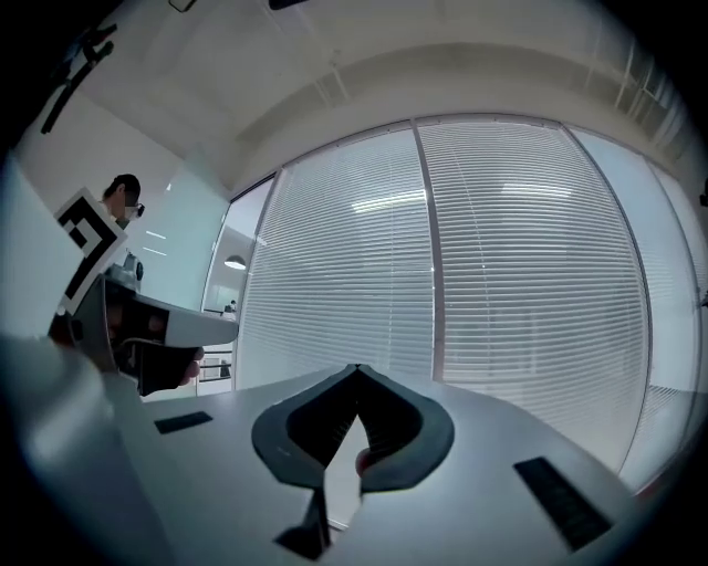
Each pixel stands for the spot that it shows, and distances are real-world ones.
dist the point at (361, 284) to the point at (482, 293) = 409 millimetres
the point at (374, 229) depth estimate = 663 millimetres
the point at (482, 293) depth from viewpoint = 427 millimetres
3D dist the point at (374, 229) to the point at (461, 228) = 330 millimetres
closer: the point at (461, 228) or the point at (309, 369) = the point at (461, 228)
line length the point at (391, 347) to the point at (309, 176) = 1125 millimetres
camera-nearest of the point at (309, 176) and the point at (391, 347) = the point at (391, 347)
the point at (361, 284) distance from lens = 624 millimetres
